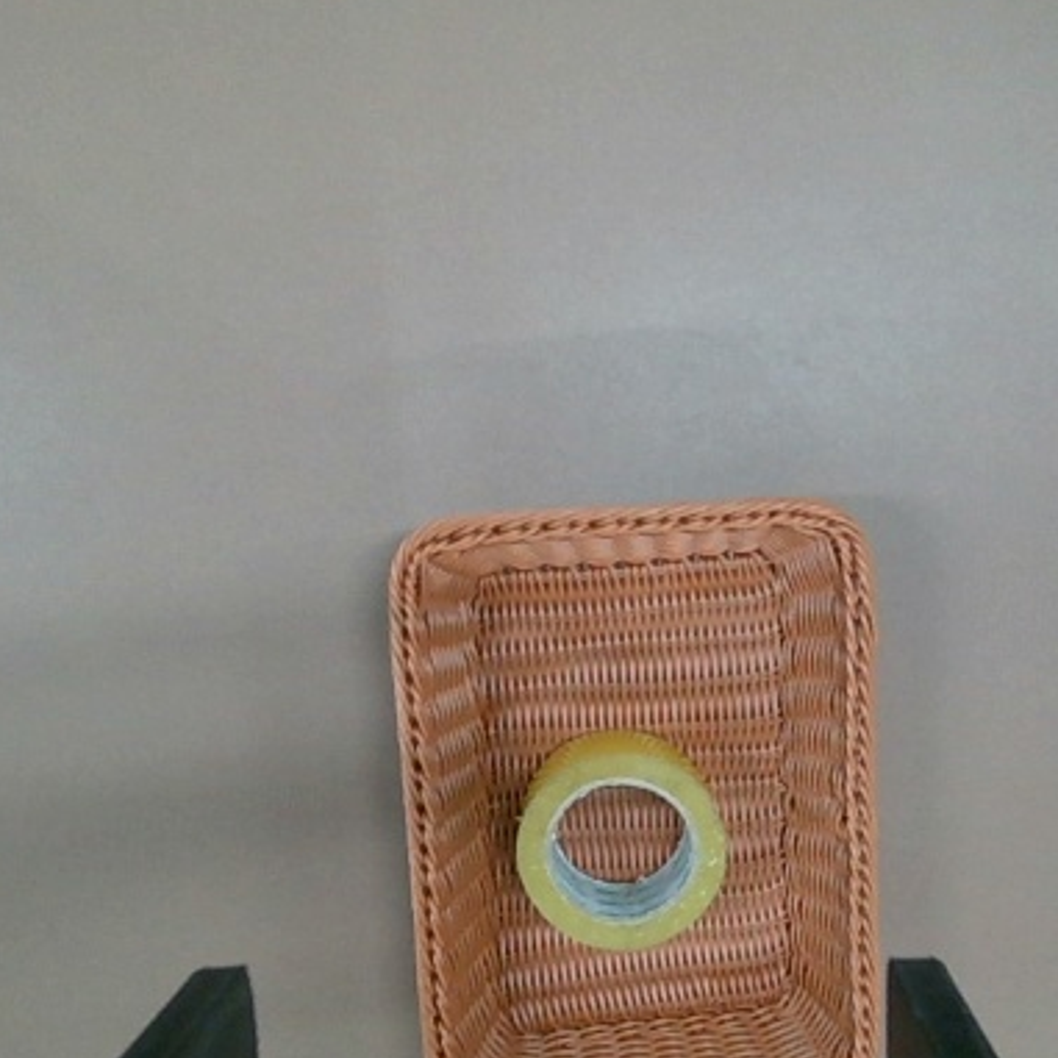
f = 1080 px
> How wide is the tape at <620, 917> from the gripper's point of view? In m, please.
0.111 m
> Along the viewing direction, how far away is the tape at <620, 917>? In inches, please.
22.9 in
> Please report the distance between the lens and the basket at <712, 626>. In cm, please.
60.1 cm
